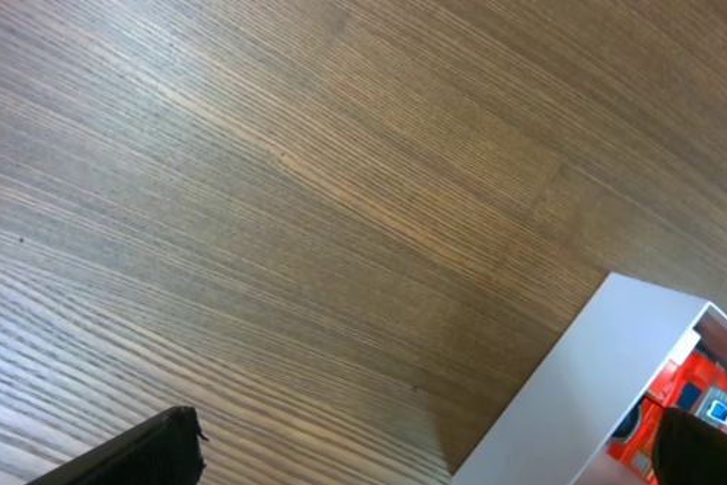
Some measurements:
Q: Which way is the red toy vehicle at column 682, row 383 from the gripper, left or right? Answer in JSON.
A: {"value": "right"}
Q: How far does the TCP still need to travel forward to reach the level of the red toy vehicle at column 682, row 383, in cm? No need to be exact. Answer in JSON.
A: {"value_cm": 17}
